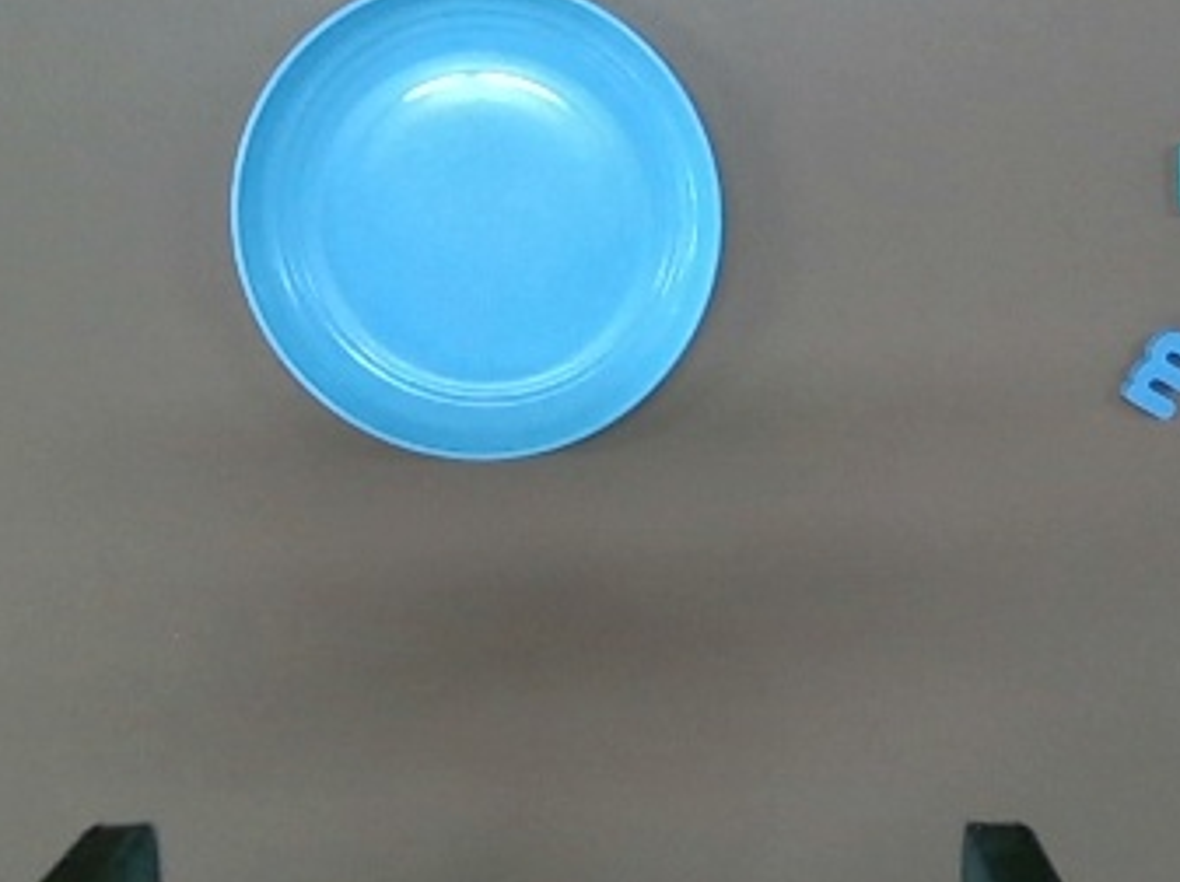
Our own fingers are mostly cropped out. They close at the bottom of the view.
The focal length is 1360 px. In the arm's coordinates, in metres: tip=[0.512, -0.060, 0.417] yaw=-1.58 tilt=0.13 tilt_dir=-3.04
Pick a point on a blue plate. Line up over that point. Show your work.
Blue plate: at (477, 218)
Where the gripper would land: (612, 279)
Gap right in the image ≈ -0.056 m
Gap up in the image ≈ 0.026 m
Image right, in the arm's axes = (cos(yaw), sin(yaw)) = (cos(-1.58), sin(-1.58)) = (-0.009, -1.000)
Image up, in the arm's axes = (-sin(yaw), cos(yaw)) = (1.000, -0.009)
Move = gap right * image right + gap up * image up = -0.056 * (-0.009, -1.000) + 0.026 * (1.000, -0.009) = (0.027, 0.056) m
New position = tip + move = (0.512, -0.060) + (0.027, 0.056) = (0.539, -0.004) m
Length of the move = sqrt(0.027^2 + 0.056^2) = 0.062 m
Already lined up (within 0.02 m)? 0.062 >= 0.02, so no
